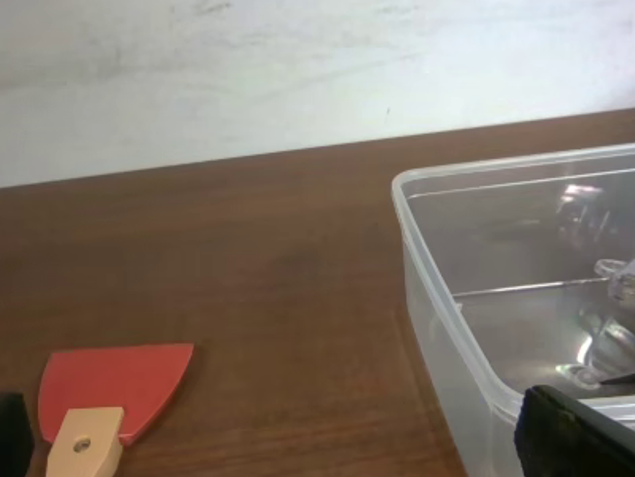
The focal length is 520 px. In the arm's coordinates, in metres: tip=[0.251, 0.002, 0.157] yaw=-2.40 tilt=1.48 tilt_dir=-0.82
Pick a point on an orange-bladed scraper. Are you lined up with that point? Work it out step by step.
Orange-bladed scraper: pixel (108, 385)
Going straight down, the gripper lands: below the image
Error right in the image ≈ -0.122 m
Error up in the image ≈ 0.157 m
Image right, in the arm's axes = (cos(yaw), sin(yaw)) = (cos(-2.40), sin(-2.40)) = (-0.737, -0.675)
Image up, in the arm's axes = (-sin(yaw), cos(yaw)) = (0.675, -0.737)
Move = error right * image right + error up * image up = -0.122 * (-0.737, -0.675) + 0.157 * (0.675, -0.737) = (0.196, -0.033) m
Goal = tip + move = (0.251, 0.002) + (0.196, -0.033) = (0.447, -0.031) m
Length of the move = sqrt(0.196^2 + (-0.033)^2) = 0.199 m
Lined up (within 0.02 m)? 0.199 >= 0.02, so no
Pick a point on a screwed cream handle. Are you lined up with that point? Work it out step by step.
Screwed cream handle: pixel (83, 457)
Going straight down, the gripper lands: below the image
Error right in the image ≈ -0.119 m
Error up in the image ≈ 0.105 m
Image right, in the arm's axes = (cos(yaw), sin(yaw)) = (cos(-2.40), sin(-2.40)) = (-0.737, -0.675)
Image up, in the arm's axes = (-sin(yaw), cos(yaw)) = (0.675, -0.737)
Move = error right * image right + error up * image up = -0.119 * (-0.737, -0.675) + 0.105 * (0.675, -0.737) = (0.159, 0.003) m
Goal = tip + move = (0.251, 0.002) + (0.159, 0.003) = (0.410, 0.005) m
Length of the move = sqrt(0.159^2 + 0.003^2) = 0.159 m
Lined up (within 0.02 m)? 0.159 >= 0.02, so no
